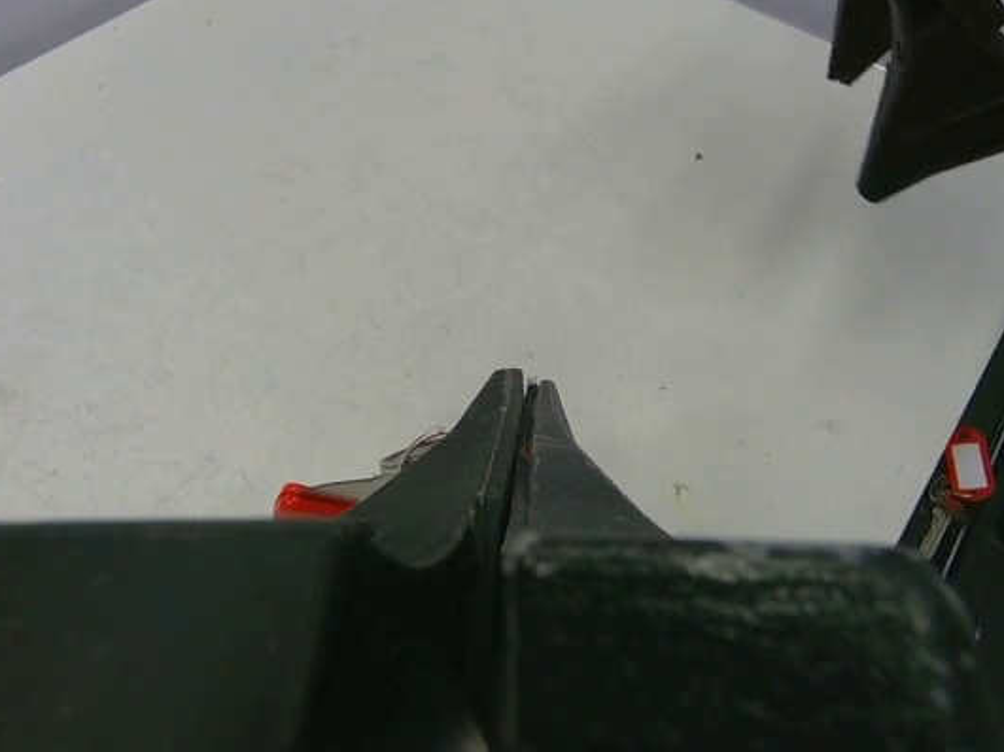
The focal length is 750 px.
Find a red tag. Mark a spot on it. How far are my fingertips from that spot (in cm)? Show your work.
Where the fingertips would meet: at (523, 392), depth ≈ 14.9 cm
Red tag: at (970, 463), depth ≈ 41.7 cm
Ahead = object depth - fingertip depth = 41.7 - 14.9 = 26.8 cm
Right of the fingertips ≈ 24.4 cm
Down from the fingertips ≈ 7.2 cm
Total distance = √(ahead² + right² + down²) = √(26.8² + 24.4² + 7.2²) = 37.0 cm
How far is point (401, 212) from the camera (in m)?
0.503
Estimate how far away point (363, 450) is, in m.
0.407
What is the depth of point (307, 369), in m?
0.433
